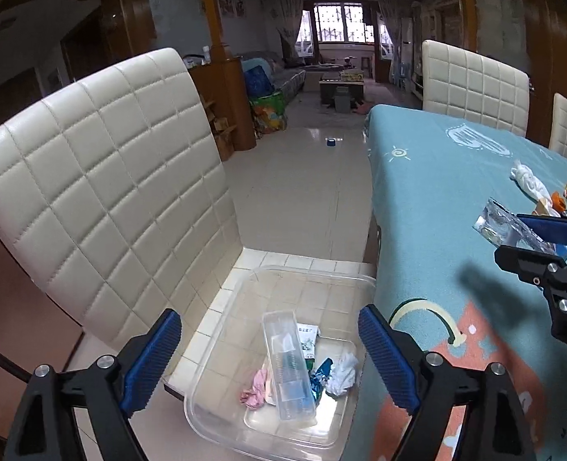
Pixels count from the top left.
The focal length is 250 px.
> Identify the one closer to the camera: pixel (388, 78) or pixel (376, 416). Answer in a sentence.
Looking at pixel (388, 78) and pixel (376, 416), the camera sits closer to pixel (376, 416).
> Estimate, in the real 3D scene, the distance from pixel (198, 188) to pixel (229, 145). Answer in a sentence.
The distance from pixel (198, 188) to pixel (229, 145) is 187.4 cm.
> Can you tell how far pixel (229, 145) is from the camera? Answer in a sentence.
In this image, the depth of pixel (229, 145) is roughly 215.1 cm.
> How far off is pixel (461, 287) from whoever took this picture? Answer in a sentence.
Pixel (461, 287) appears at a camera distance of 15.9 cm.
> Tell me: pixel (360, 330) or pixel (153, 213), which is nearer the camera? Answer in a sentence.
Between pixel (360, 330) and pixel (153, 213), the one more in the foreground is pixel (360, 330).
